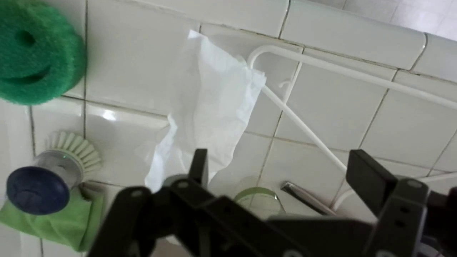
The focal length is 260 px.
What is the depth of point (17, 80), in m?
0.247
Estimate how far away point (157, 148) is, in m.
0.283
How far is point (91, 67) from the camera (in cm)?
27.9
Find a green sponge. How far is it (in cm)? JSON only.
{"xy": [39, 54], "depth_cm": 23.5}
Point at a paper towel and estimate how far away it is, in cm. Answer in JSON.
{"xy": [221, 103], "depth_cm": 29.9}
